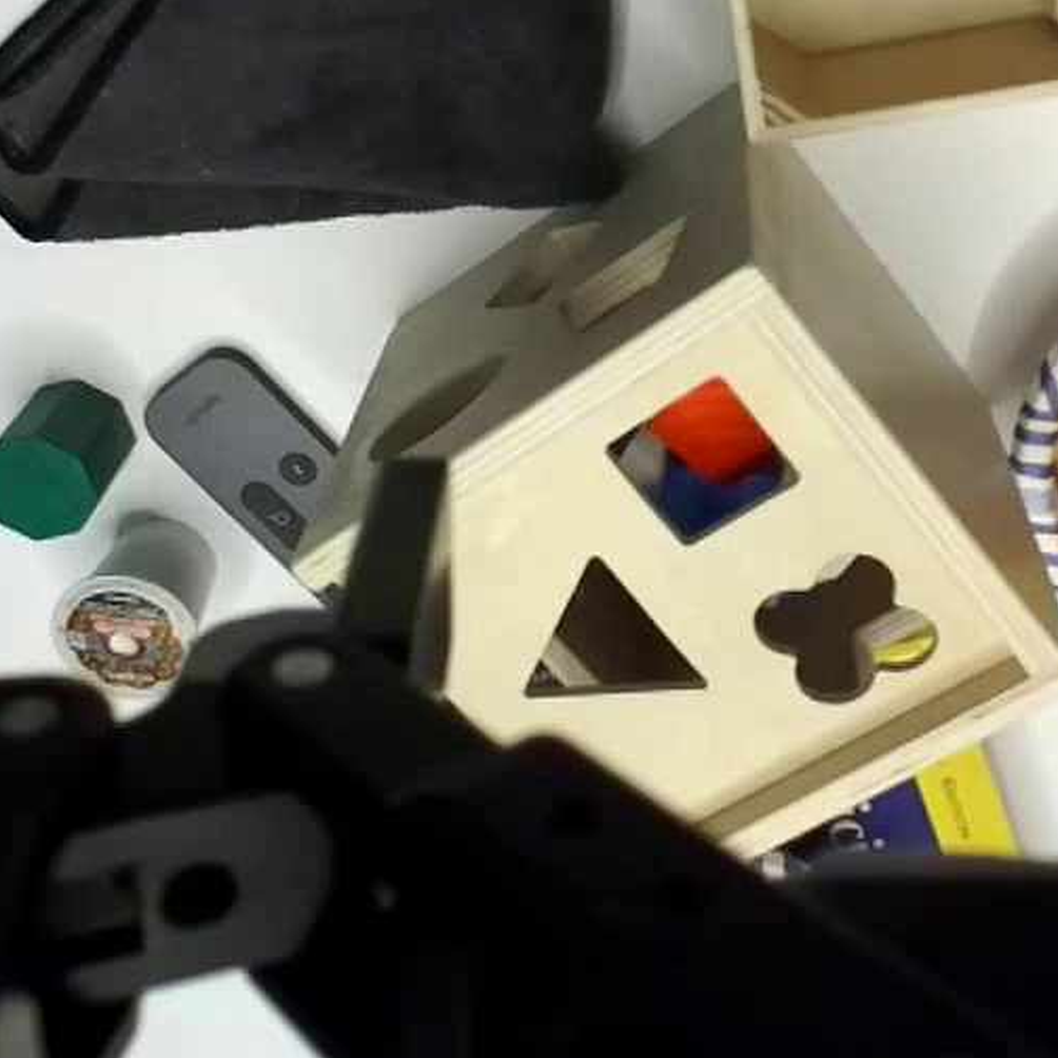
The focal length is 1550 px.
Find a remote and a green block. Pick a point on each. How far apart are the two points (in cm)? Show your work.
Remote: pixel (239, 435), depth ≈ 52.3 cm
Green block: pixel (51, 466), depth ≈ 49.6 cm
Difference across the image ≈ 5.5 cm
Depth difference = 52.3 − 49.6 = 2.7 cm
Distance = √(difference across the image² + depth difference²) = √(5.5² + 2.7²) = 6.1 cm
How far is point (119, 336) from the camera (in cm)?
51.9
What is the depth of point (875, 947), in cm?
7.9
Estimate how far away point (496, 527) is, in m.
0.377
